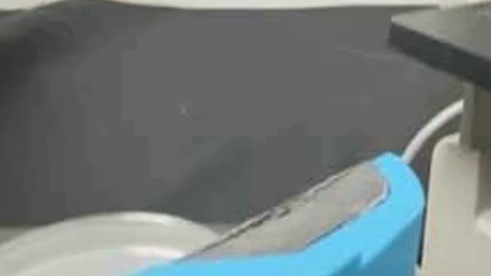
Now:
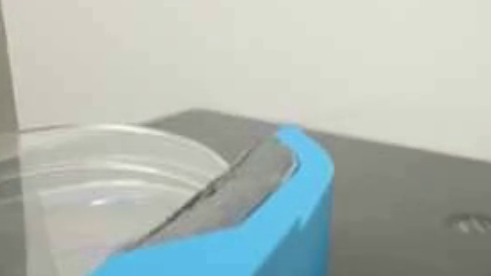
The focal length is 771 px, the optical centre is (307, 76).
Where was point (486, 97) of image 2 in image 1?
out of view
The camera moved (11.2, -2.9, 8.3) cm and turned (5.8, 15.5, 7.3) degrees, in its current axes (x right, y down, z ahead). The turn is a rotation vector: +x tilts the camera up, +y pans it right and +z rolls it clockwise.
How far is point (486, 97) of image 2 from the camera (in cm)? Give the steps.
In image 1: out of view, so can't triangulate
Depth by eye ≈ 41.3 cm
